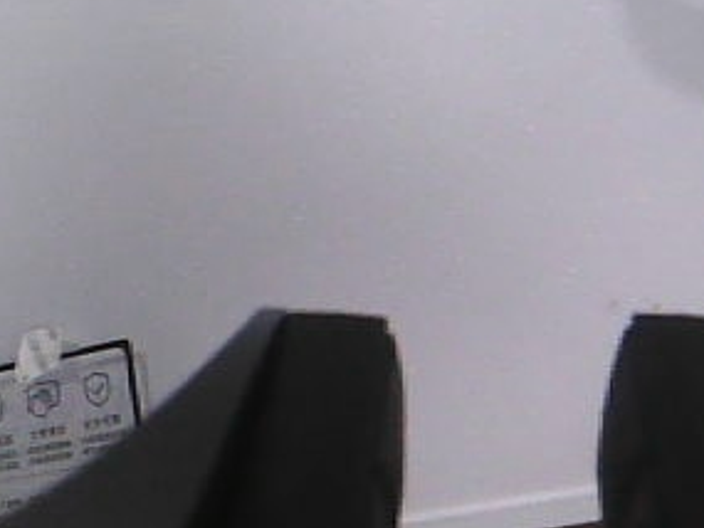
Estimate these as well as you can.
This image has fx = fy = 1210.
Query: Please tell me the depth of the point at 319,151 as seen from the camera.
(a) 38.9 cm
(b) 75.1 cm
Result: a
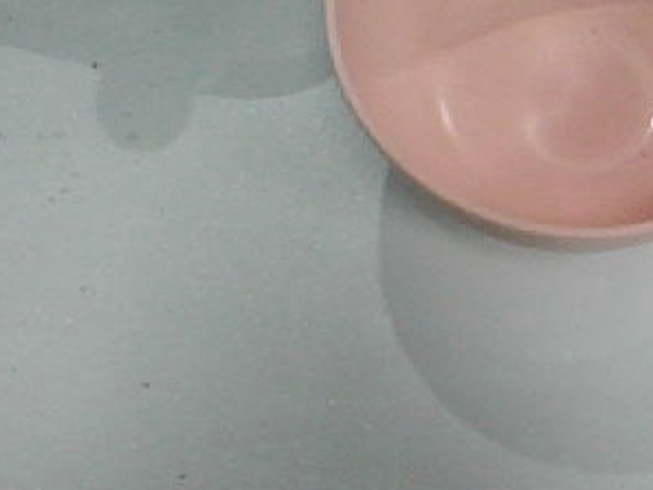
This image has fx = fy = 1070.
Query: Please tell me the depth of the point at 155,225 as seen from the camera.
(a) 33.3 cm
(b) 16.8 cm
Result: a
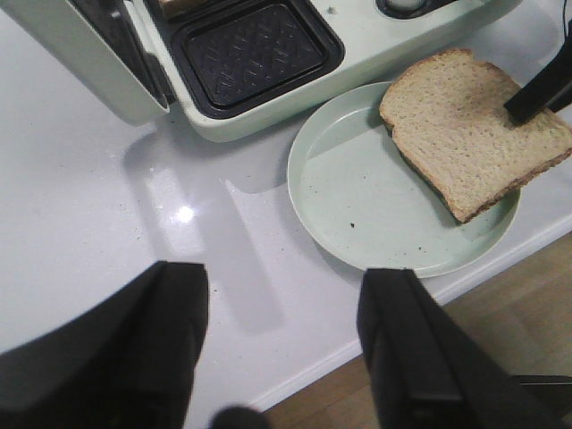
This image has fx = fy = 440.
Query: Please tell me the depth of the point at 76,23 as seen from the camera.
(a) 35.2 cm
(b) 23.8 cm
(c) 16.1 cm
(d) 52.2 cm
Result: b
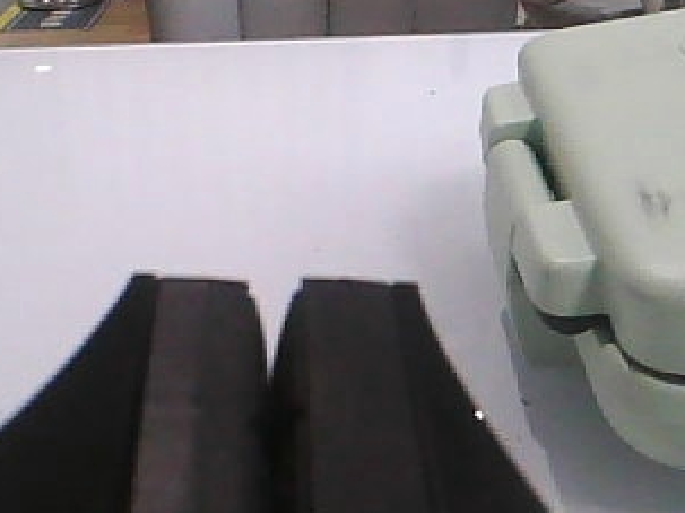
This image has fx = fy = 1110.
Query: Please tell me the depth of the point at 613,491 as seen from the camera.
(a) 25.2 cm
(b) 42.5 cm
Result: b
